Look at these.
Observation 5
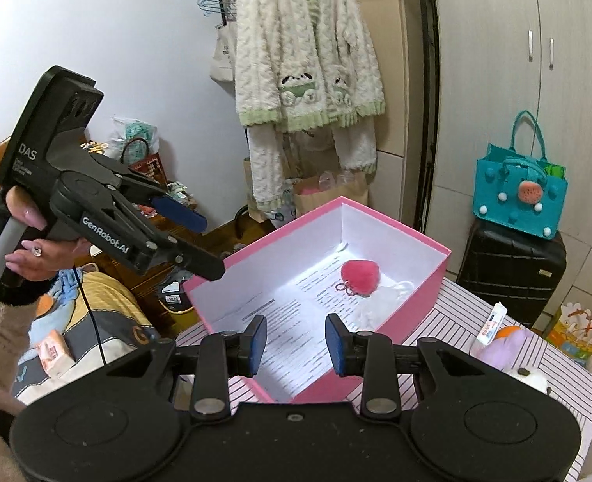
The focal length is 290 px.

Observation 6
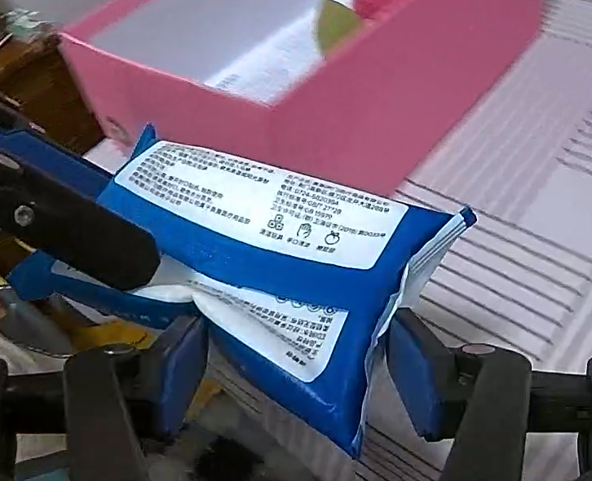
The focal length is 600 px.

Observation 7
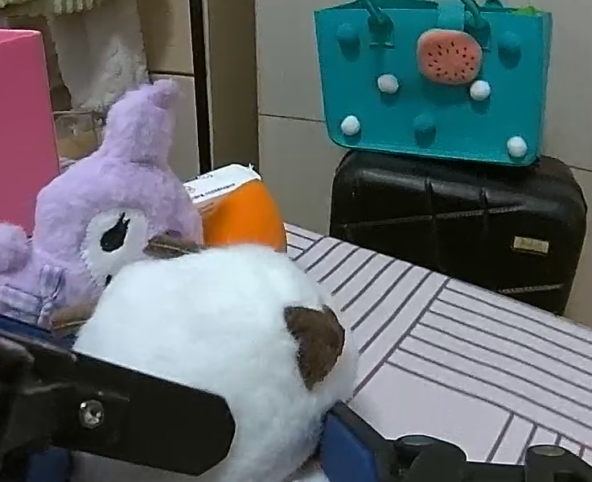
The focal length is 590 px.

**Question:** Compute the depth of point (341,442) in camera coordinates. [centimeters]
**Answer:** Around 12.2 cm.

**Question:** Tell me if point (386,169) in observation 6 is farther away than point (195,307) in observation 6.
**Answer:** Yes.

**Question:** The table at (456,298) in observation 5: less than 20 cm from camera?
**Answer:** No.

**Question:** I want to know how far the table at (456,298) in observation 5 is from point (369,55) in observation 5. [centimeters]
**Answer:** Close to 91.3 cm.

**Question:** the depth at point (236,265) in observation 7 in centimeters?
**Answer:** It's 13.4 cm away.

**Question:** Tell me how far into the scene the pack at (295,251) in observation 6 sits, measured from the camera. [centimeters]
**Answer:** It's 16.0 cm away.

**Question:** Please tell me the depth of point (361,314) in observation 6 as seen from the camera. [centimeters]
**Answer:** Point (361,314) in observation 6 sits about 14.5 cm away.

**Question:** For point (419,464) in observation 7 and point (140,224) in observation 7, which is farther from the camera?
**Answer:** Point (140,224) in observation 7 is deeper.

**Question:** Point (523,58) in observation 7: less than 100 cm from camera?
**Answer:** Yes.

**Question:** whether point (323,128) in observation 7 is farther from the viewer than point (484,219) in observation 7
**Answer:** Yes.

